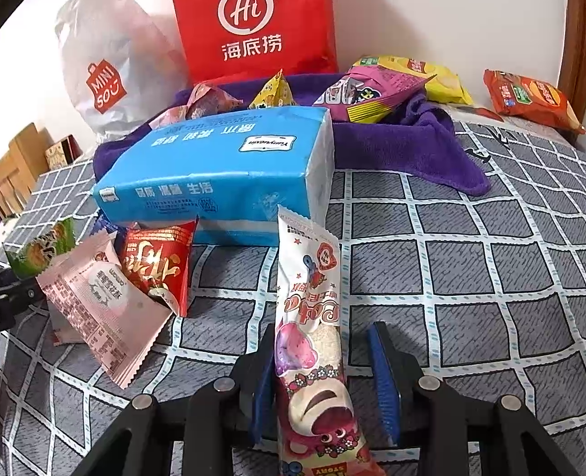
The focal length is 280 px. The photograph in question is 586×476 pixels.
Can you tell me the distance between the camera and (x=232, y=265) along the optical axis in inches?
6.26

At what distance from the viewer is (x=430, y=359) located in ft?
0.335

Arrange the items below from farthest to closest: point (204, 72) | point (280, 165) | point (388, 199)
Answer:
point (204, 72)
point (388, 199)
point (280, 165)

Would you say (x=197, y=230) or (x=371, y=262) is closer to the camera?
(x=371, y=262)

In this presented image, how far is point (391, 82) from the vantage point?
22.6 centimetres

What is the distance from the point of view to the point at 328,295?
104 millimetres

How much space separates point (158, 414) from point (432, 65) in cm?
50.6

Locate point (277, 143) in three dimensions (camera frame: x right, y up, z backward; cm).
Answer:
(-0.9, 4.8, -13.7)

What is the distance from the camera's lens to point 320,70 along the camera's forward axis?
34.7 cm

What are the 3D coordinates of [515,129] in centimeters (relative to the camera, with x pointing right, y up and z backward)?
(28.9, 15.5, -26.4)

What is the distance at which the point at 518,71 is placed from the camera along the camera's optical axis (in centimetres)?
32.3

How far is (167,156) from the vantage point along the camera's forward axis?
153mm

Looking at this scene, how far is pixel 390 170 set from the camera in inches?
8.15

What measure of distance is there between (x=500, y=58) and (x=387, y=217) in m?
0.474

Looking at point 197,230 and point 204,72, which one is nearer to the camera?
point 197,230

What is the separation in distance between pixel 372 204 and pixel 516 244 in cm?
10.1

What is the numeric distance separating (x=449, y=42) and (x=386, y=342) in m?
0.516

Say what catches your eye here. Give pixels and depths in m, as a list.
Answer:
- red packet (157,265): 0.139 m
- pink-white sachet (98,301): 0.116 m
